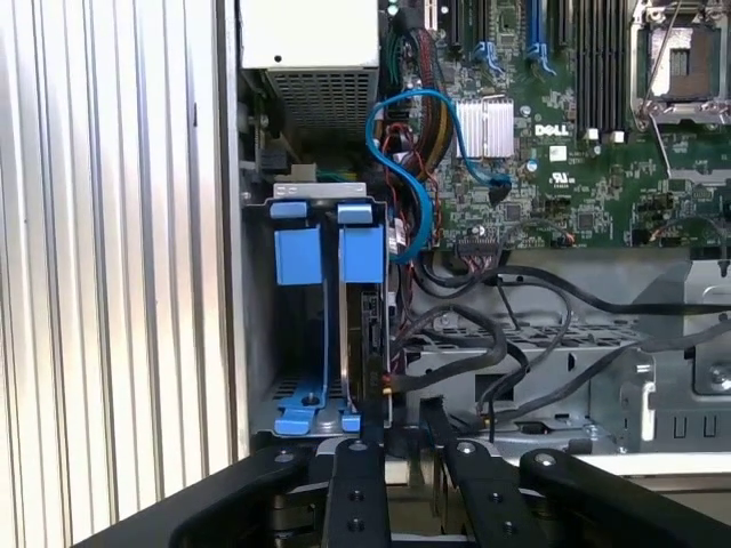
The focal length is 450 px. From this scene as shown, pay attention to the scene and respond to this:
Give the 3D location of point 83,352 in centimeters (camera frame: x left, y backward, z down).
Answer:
(23.0, -36.8, 5.9)

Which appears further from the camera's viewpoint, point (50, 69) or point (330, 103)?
point (50, 69)

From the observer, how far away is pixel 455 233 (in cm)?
35.4

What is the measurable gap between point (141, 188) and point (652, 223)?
1.350ft

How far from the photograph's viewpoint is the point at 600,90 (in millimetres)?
347

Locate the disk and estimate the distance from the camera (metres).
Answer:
(366,257), 0.216 metres

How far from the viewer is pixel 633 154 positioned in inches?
13.96

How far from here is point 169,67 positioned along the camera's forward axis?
1.180ft

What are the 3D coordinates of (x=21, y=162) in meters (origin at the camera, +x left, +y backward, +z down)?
(0.275, -0.358, -0.094)

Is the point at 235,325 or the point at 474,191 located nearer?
the point at 235,325

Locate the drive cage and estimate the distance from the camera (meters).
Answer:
[303,192], 0.216 meters

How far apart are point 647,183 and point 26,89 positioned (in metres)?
0.50

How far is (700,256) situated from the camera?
366 millimetres

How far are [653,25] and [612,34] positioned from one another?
33mm

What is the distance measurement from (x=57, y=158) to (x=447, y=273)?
12.78 inches

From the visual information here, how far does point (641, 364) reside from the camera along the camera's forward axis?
0.735 feet

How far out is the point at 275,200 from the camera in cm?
21.6

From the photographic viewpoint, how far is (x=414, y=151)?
0.29m

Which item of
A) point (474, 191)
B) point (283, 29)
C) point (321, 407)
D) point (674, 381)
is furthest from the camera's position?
point (474, 191)
